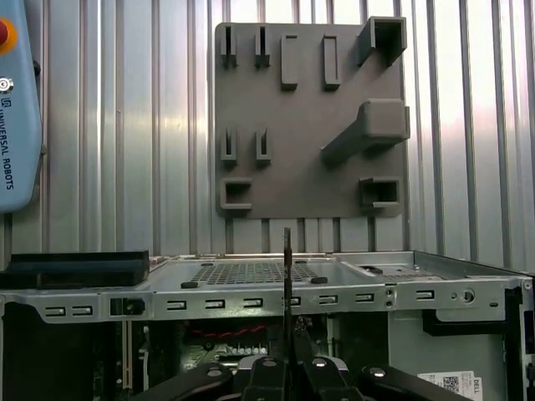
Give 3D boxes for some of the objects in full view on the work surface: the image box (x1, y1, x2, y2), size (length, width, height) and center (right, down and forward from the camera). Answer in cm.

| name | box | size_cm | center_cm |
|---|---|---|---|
| gray plastic holder board | [215, 17, 410, 219] | [21.3, 20.7, 14.3] | [5.1, -9.2, 30.0] |

